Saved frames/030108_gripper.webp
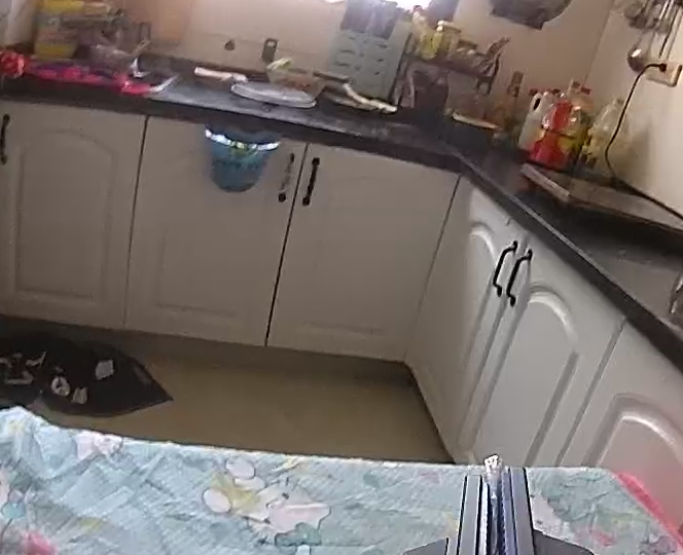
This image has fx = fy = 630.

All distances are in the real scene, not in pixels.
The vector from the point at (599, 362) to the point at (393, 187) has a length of 32.2 inches.
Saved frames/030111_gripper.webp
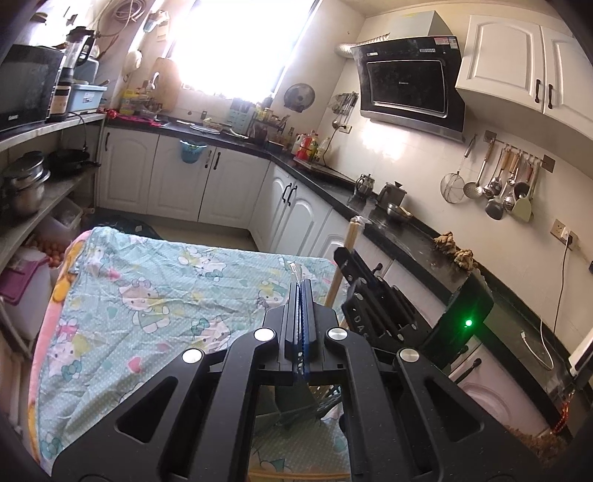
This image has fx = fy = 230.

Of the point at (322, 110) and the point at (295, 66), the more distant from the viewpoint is the point at (322, 110).
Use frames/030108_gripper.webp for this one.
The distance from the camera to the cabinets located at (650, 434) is 31.3 inches.
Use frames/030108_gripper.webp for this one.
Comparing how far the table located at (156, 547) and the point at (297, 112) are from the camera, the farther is the point at (297, 112).
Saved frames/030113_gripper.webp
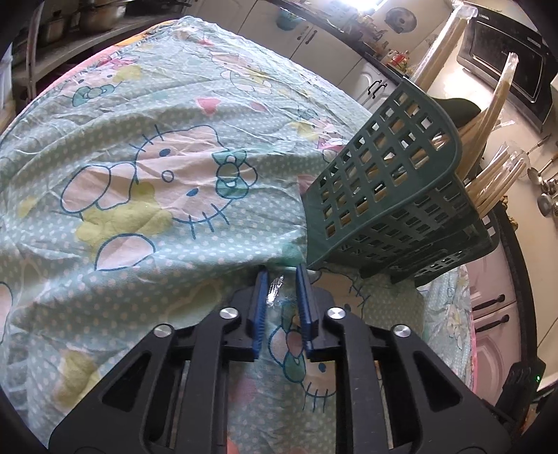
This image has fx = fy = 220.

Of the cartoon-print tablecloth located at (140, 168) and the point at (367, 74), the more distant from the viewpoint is the point at (367, 74).
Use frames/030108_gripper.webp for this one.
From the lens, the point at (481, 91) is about 77.4 inches away.
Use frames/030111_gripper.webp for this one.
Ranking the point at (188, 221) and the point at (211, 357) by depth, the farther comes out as the point at (188, 221).
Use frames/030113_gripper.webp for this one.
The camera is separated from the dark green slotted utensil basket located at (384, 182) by 4.0 inches.
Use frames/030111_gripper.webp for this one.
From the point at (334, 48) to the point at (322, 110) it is 29.4 inches.
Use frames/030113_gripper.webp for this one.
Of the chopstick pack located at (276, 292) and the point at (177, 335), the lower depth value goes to the point at (177, 335).
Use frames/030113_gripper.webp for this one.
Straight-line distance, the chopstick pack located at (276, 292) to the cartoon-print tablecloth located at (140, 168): 4.3 inches.
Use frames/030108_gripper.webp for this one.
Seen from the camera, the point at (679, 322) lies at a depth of 30.8 inches.
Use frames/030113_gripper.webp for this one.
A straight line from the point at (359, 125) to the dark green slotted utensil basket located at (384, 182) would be 11.8 inches long.
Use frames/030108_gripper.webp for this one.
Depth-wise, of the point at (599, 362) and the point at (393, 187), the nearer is the point at (599, 362).
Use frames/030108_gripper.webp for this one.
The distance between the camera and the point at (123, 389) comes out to 61.7 inches.
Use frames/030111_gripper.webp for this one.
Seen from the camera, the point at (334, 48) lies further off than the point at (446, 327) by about 63.4 inches.
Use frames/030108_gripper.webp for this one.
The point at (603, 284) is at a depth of 36.4 inches.
